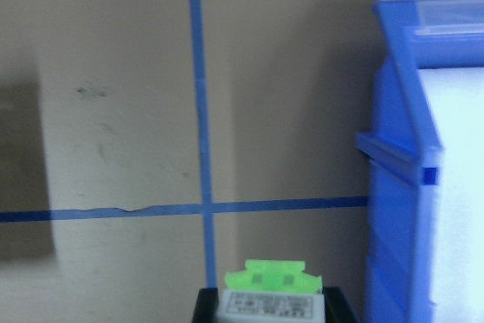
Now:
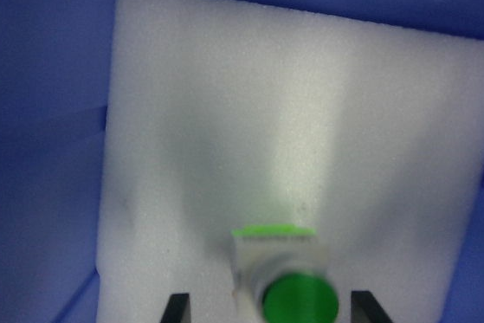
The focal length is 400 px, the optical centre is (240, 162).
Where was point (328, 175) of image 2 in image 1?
out of view
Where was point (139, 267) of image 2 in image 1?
hidden
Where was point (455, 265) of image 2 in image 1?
out of view
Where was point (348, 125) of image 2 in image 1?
out of view
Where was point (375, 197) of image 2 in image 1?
out of view
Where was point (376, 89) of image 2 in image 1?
out of view
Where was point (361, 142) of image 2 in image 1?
out of view
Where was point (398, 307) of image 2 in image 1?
out of view
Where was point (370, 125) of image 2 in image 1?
out of view
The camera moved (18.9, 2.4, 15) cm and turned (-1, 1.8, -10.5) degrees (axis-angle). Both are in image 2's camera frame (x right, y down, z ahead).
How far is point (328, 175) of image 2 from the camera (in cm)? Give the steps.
In image 1: out of view, so can't triangulate
Estimated depth ≈ 20.8 cm
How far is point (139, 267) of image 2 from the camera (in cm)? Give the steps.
In image 1: hidden, so can't triangulate
Estimated depth ≈ 22.1 cm
